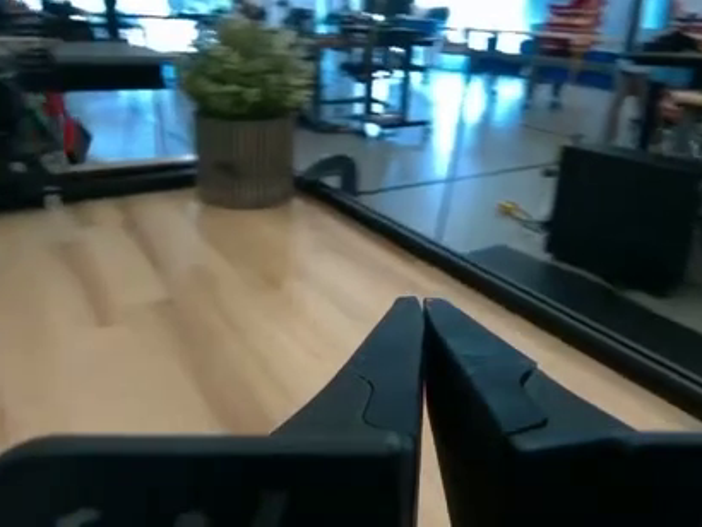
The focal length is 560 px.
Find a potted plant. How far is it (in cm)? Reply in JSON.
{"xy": [247, 74], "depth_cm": 66.1}
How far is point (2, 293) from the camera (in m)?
0.479
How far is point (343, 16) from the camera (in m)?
5.186
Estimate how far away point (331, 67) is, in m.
5.491
